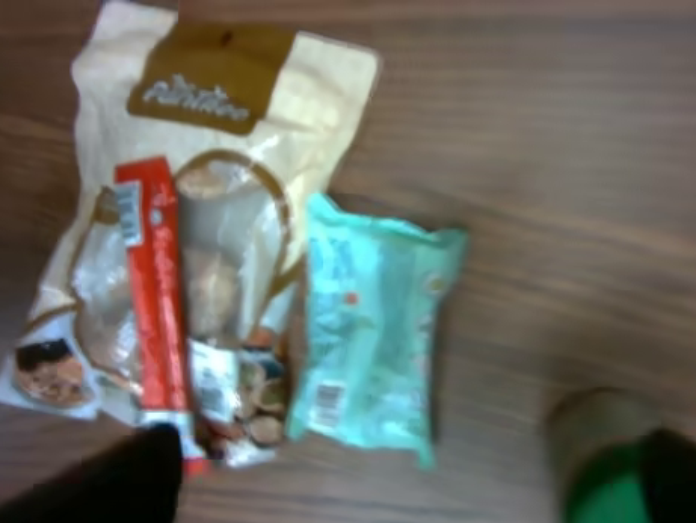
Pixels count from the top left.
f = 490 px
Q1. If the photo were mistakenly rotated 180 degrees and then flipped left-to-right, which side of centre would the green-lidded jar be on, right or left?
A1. right

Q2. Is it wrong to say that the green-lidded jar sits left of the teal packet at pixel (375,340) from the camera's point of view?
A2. yes

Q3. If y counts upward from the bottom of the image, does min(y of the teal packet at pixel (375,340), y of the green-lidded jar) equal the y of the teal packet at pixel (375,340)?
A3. no

